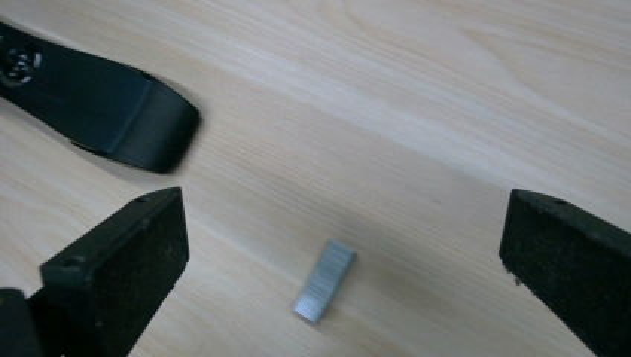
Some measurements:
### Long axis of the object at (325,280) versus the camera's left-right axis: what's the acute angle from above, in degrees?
61

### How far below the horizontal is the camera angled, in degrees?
74

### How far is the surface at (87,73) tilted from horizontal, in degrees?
1

